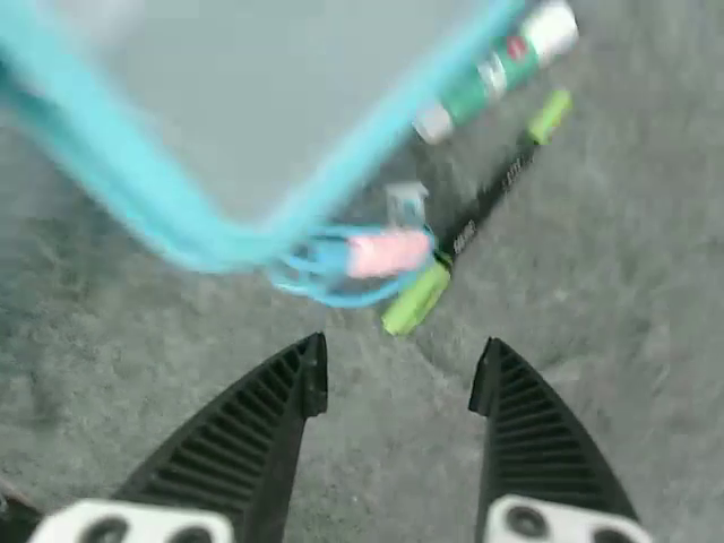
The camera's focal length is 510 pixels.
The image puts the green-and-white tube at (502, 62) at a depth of 234 mm.
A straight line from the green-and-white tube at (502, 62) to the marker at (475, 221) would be 73 mm long.
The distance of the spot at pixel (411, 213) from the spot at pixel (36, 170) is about 175 mm.
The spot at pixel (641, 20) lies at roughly 251 mm from the camera.
